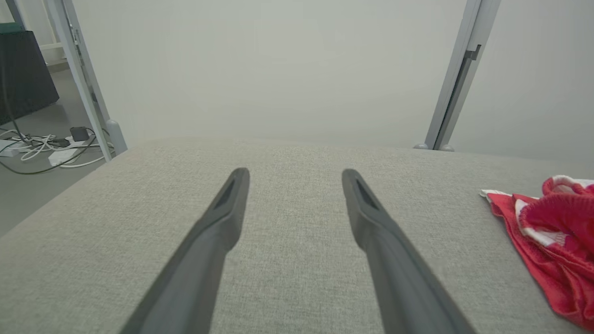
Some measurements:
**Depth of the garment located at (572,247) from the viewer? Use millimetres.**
Around 184 millimetres.

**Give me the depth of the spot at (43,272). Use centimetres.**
Looks like 20.2 centimetres.

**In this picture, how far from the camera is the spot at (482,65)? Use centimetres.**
I'd say 56.2 centimetres.

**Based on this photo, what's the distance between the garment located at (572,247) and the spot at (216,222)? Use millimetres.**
It comes to 275 millimetres.

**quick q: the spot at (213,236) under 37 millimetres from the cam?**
No

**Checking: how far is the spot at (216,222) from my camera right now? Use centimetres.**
Maybe 7.5 centimetres.

